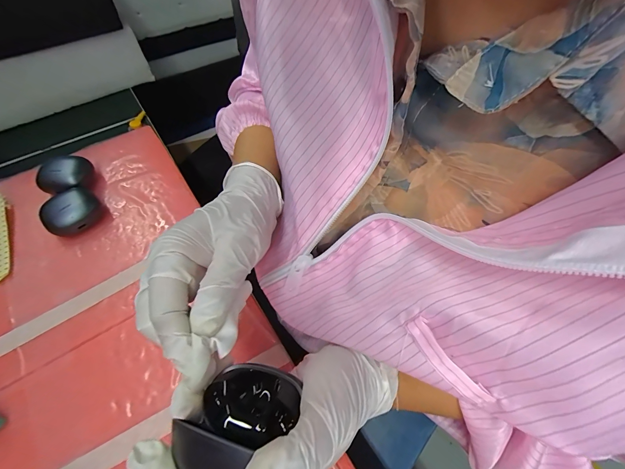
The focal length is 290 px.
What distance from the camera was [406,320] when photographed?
14.9cm

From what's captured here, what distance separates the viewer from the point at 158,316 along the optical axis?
0.505ft

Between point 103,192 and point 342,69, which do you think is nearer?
point 342,69

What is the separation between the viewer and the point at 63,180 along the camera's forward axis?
340 mm

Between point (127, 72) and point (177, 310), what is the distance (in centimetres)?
47.0

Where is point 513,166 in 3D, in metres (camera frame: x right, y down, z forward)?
(0.090, -0.031, 0.131)

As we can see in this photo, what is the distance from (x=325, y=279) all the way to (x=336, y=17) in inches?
6.47

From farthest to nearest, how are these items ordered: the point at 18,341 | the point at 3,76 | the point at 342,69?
the point at 3,76, the point at 18,341, the point at 342,69

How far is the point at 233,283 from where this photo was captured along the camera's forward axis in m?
0.165

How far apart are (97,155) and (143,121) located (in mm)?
91

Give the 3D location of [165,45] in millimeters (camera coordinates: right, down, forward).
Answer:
(-524, -677, 1045)

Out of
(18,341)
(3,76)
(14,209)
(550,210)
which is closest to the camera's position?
(550,210)

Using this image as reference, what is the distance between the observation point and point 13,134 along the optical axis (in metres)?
0.419

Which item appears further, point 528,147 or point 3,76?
point 3,76

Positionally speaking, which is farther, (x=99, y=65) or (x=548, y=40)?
(x=99, y=65)

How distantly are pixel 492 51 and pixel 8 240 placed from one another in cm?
45.7

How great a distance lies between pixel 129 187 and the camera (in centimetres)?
37.1

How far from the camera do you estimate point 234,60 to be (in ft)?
4.390

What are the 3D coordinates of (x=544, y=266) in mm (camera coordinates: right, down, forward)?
(78, 11, 98)

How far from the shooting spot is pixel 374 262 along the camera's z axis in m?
0.182

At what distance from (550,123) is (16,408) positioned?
418 millimetres

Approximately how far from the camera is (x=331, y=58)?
0.182 metres

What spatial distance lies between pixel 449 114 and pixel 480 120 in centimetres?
1.5
